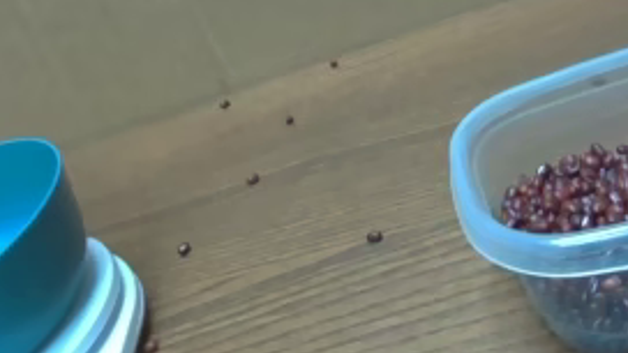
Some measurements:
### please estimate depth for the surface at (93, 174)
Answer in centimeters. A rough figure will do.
62 centimeters

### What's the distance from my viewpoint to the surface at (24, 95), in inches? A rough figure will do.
26 inches

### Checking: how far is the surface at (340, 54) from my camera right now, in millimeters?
629 millimeters

